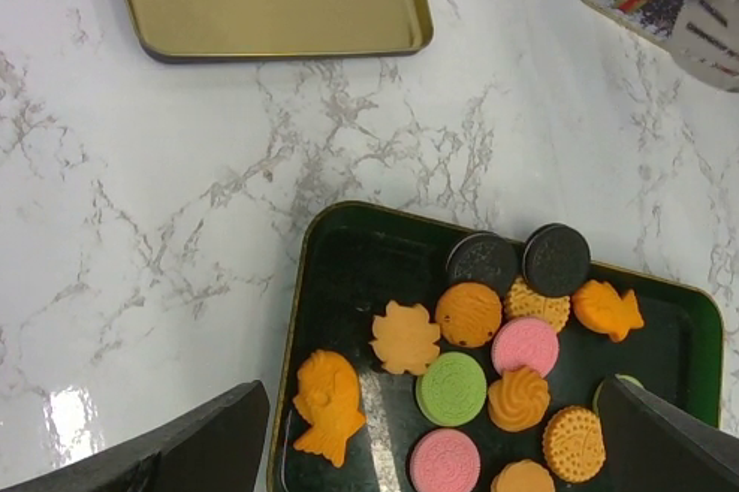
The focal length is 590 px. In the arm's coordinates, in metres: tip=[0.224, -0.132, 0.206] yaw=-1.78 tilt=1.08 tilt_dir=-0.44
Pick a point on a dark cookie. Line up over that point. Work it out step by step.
Dark cookie: at (555, 260)
Going straight down, the gripper lands at: (302, 403)
Offset right in the picture ≈ 0.150 m
Offset up in the picture ≈ 0.087 m
Picture right, in the arm's axes = (cos(yaw), sin(yaw)) = (cos(-1.78), sin(-1.78)) = (-0.208, -0.978)
Picture up, in the arm's axes = (-sin(yaw), cos(yaw)) = (0.978, -0.208)
Move = offset right × picture right + offset up × picture up = 0.150 × (-0.208, -0.978) + 0.087 × (0.978, -0.208) = (0.054, -0.165) m
New position = tip + move = (0.224, -0.132) + (0.054, -0.165) = (0.278, -0.297) m
Distance to move = √(0.054² + (-0.165)²) = 0.174 m
Lined up before the move (within 0.02 m)? 0.174 ≥ 0.02, so no
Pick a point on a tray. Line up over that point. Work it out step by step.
Tray: at (196, 9)
Going straight down, the gripper lands at: (302, 403)
Offset right in the picture ≈ -0.065 m
Offset up in the picture ≈ 0.217 m
Picture right, in the arm's axes = (cos(yaw), sin(yaw)) = (cos(-1.78), sin(-1.78)) = (-0.208, -0.978)
Picture up, in the arm's axes = (-sin(yaw), cos(yaw)) = (0.978, -0.208)
Move = offset right × picture right + offset up × picture up = -0.065 × (-0.208, -0.978) + 0.217 × (0.978, -0.208) = (0.226, 0.018) m
New position = tip + move = (0.224, -0.132) + (0.226, 0.018) = (0.450, -0.114) m
Distance to move = √(0.226² + 0.018²) = 0.227 m
Lined up before the move (within 0.02 m)? 0.227 ≥ 0.02, so no
